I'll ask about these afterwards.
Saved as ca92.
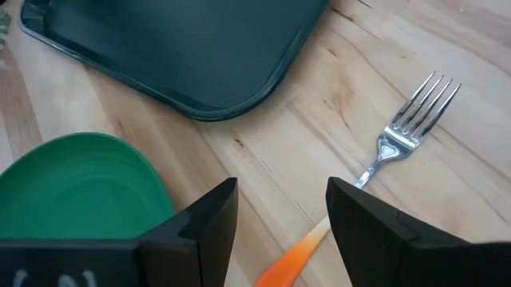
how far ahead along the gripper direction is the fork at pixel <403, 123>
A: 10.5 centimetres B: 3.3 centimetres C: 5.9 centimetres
A: 10.5 centimetres
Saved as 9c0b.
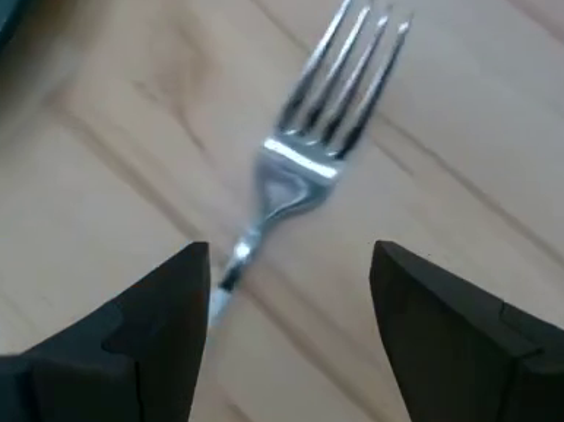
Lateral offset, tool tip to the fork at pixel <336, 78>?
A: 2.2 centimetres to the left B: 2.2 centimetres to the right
B: 2.2 centimetres to the right
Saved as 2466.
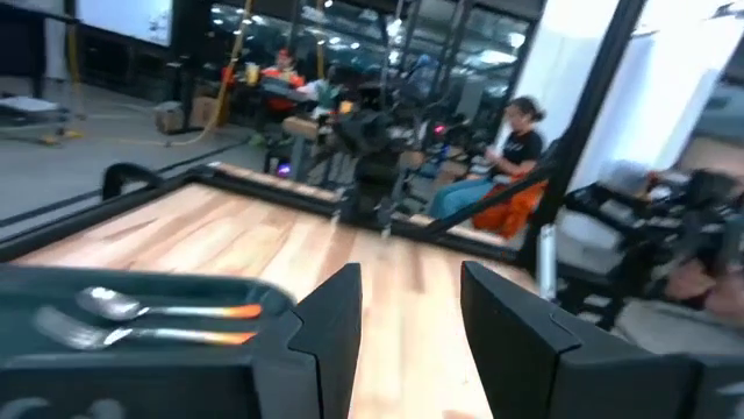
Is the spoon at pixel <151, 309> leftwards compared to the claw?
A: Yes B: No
A: Yes
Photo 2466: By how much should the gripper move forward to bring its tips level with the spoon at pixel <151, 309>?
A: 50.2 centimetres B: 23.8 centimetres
B: 23.8 centimetres
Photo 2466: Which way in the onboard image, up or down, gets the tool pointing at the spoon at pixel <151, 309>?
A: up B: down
B: down
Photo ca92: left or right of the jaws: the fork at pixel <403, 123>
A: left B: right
B: right
